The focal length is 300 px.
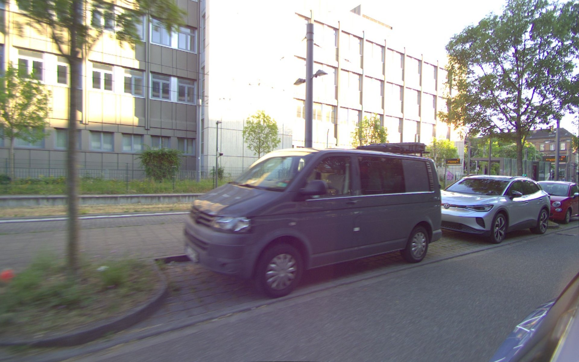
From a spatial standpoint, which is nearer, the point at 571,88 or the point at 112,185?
the point at 571,88

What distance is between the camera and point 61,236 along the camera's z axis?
585cm

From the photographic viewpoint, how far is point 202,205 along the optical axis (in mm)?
4069

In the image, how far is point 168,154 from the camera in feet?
73.6

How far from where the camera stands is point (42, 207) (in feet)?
40.9

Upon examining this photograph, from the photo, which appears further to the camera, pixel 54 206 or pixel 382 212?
pixel 54 206

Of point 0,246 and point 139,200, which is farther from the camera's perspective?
point 139,200

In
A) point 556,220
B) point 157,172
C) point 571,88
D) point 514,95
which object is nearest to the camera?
point 571,88

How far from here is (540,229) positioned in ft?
28.4

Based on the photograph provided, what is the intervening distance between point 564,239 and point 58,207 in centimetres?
1746

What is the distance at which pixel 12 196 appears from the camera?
13.3m

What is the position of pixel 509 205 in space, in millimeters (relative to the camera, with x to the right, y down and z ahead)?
(5457, 669, 7311)

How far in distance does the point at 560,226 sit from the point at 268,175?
10.6 m

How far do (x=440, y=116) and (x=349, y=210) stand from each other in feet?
31.8

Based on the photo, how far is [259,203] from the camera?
3617 mm

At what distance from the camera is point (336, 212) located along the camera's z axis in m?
4.18

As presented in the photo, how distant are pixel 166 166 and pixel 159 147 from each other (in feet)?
15.5

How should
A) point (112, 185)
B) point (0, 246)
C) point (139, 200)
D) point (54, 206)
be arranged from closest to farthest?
1. point (0, 246)
2. point (54, 206)
3. point (139, 200)
4. point (112, 185)

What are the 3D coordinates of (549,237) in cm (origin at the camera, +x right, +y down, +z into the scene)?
(696, 152, 790)

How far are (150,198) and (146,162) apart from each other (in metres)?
8.07

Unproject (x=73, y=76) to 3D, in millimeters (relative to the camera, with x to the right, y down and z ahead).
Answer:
(-2449, -1118, 3453)

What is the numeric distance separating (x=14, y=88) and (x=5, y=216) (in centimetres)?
1001

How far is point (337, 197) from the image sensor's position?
4.25 metres
